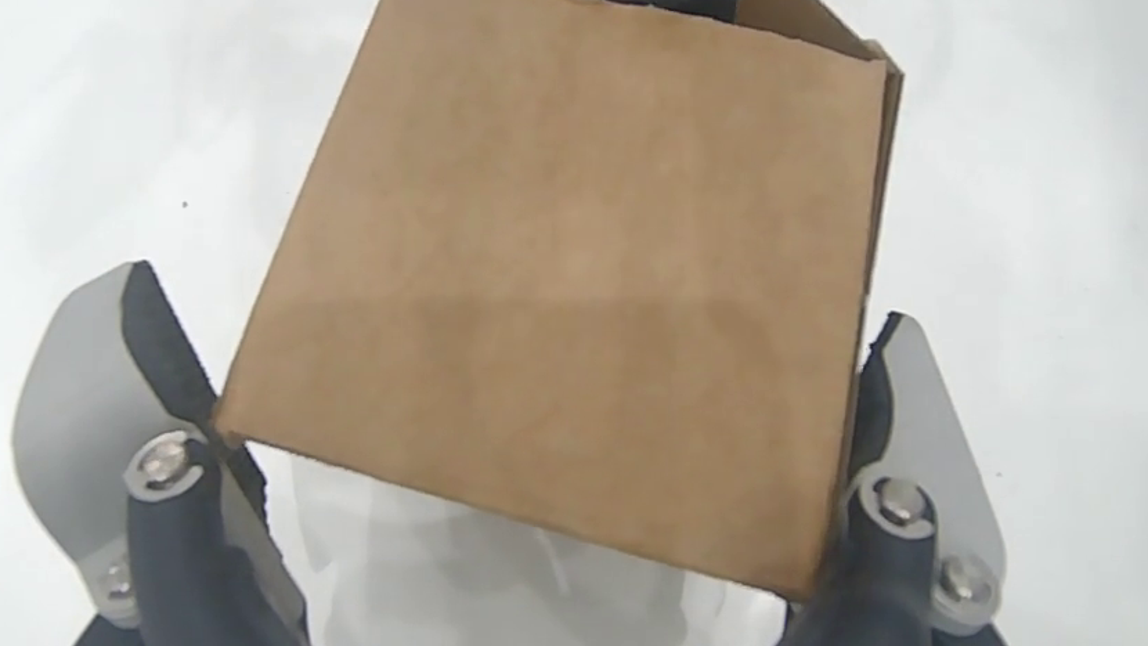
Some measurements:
how wide the carton is in centimeters? Answer: 8.3 cm
